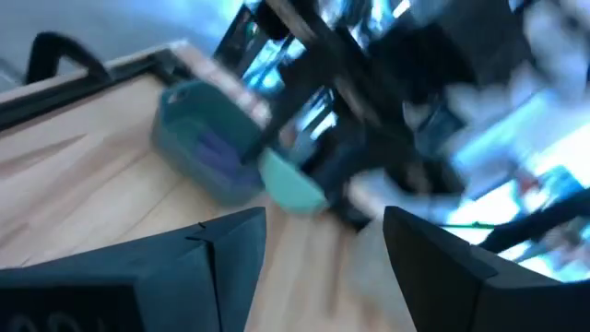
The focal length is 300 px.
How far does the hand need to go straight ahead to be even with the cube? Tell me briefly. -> Still 0.055m.
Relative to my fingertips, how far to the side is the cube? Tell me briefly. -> It comes to 0.014m to the left.
